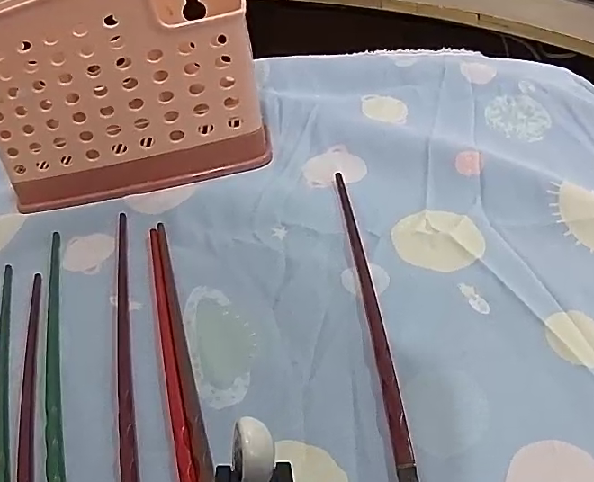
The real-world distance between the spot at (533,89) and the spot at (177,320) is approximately 12.6 inches.
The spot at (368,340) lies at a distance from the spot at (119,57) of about 8.5 inches.
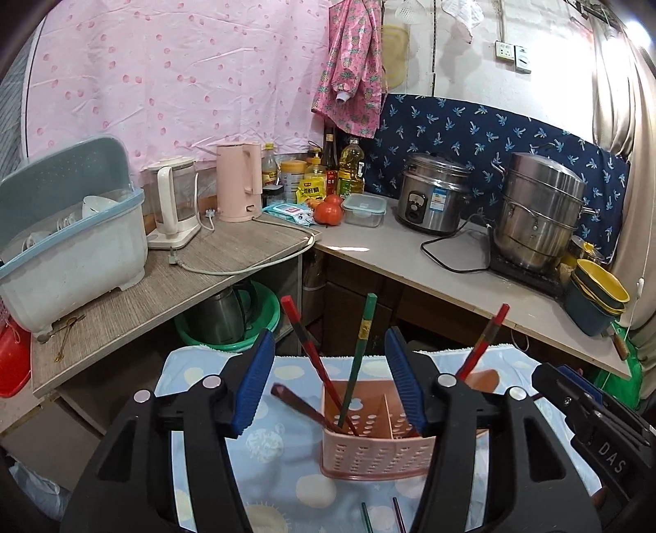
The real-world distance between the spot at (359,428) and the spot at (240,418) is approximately 9.8 inches.
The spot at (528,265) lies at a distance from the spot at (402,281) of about 16.1 inches.
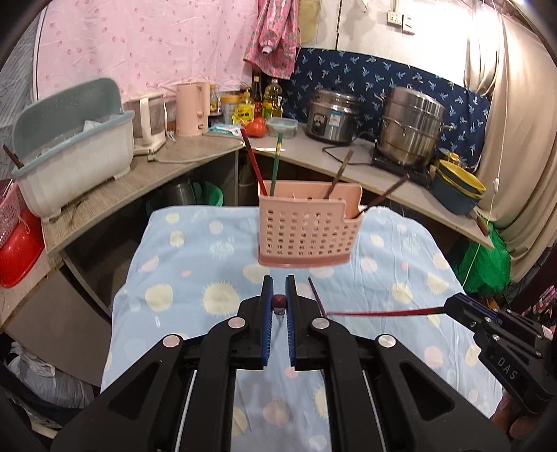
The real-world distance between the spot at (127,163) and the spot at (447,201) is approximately 43.1 inches.
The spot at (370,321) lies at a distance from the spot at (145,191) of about 22.9 inches.
